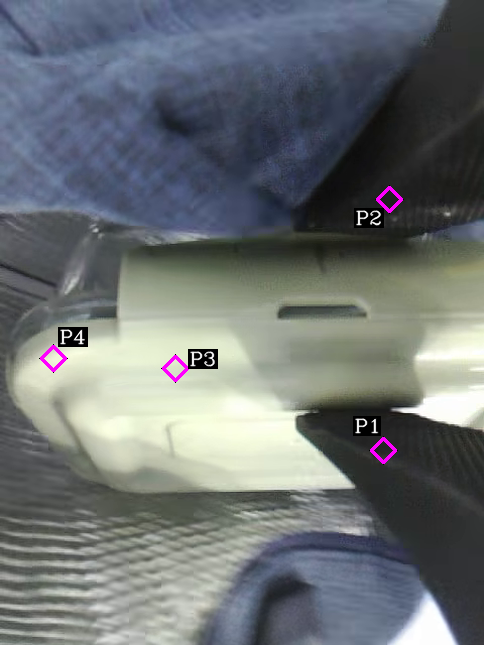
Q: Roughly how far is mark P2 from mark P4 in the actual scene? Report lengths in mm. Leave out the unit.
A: 72
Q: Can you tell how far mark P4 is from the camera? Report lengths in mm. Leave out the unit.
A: 100
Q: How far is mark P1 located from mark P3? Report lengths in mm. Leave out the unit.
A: 42
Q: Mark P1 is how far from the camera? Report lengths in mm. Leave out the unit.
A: 88
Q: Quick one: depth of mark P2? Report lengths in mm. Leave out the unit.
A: 93
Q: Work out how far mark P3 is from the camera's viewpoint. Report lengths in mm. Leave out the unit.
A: 100
